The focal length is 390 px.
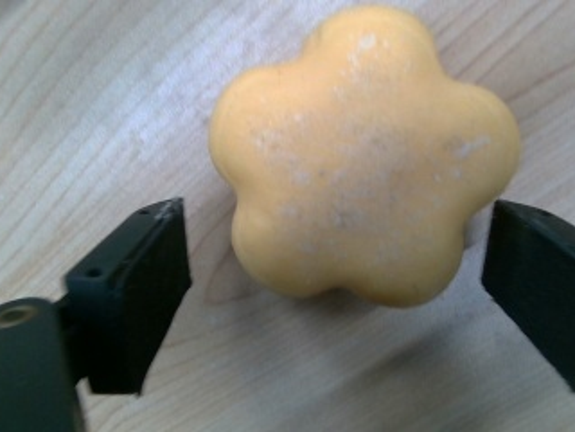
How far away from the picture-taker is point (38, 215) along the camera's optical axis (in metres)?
0.12

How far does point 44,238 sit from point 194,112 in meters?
0.06

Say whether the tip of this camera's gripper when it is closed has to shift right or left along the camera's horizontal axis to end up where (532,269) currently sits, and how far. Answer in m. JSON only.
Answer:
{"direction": "right", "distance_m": 0.036}

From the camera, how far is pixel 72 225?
0.394ft

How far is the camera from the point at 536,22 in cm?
9.5

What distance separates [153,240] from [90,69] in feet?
0.21

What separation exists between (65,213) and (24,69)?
0.04 m

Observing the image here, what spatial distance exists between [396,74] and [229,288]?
79 millimetres

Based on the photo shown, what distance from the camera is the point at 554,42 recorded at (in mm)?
96

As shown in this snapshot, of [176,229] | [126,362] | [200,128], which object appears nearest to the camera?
[126,362]

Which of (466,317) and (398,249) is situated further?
(466,317)

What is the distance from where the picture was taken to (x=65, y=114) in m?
0.11

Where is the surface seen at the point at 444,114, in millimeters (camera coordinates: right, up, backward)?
(28, 18, -69)

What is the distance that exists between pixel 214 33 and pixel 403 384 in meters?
0.12

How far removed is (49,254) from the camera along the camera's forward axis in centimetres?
12.3

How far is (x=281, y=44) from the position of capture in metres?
0.10

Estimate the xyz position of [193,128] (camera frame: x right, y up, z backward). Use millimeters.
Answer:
(-26, 24, -110)

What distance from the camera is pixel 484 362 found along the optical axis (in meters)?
0.12

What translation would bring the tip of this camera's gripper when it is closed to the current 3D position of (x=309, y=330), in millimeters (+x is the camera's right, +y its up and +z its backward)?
(-5, -28, -7)

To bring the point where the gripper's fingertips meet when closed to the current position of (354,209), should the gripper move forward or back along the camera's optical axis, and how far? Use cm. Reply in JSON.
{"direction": "back", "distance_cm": 4.2}

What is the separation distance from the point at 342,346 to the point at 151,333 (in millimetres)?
64

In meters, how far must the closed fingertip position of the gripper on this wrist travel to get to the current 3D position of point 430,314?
0.04

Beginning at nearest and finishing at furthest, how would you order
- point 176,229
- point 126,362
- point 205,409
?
1. point 126,362
2. point 176,229
3. point 205,409

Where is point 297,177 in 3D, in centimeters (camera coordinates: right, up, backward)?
(0.2, 0.7, -7.1)

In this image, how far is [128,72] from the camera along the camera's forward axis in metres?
0.11

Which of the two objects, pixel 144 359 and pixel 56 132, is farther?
pixel 56 132
